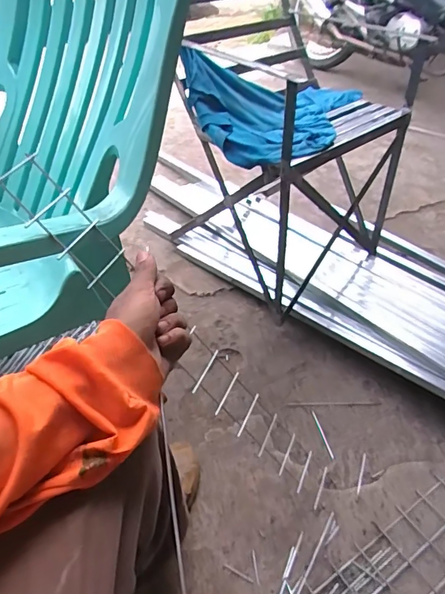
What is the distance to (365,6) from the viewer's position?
2.310 m

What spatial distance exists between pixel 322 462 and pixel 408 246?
78.3cm

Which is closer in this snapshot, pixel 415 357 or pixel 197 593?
pixel 197 593

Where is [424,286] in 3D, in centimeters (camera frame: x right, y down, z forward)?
(52.5, -2.6, 114.4)

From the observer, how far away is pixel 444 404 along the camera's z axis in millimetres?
975

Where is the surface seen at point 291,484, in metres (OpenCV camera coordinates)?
(0.132, 0.357, 0.839)

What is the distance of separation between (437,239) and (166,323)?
127.2 centimetres

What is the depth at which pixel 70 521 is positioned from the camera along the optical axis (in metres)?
0.316

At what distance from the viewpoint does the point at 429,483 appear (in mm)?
842

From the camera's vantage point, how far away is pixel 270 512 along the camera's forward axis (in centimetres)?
80.2

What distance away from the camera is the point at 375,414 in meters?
0.950

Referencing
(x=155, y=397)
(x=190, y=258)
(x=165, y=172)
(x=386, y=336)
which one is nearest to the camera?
(x=155, y=397)

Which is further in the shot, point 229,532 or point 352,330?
point 352,330

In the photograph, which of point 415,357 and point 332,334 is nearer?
point 415,357

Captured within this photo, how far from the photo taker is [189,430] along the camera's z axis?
91.8cm

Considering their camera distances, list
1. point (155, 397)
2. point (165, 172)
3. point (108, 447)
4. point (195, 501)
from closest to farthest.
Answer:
1. point (108, 447)
2. point (155, 397)
3. point (195, 501)
4. point (165, 172)

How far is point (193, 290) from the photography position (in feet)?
4.023

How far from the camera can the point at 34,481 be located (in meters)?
0.306

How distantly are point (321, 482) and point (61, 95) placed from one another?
897mm

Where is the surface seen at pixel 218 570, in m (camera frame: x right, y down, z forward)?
(-0.007, 0.457, 0.736)

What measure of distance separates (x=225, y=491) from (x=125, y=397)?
0.570 metres

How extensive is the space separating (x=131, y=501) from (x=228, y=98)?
860 millimetres

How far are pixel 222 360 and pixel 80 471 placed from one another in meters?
0.734
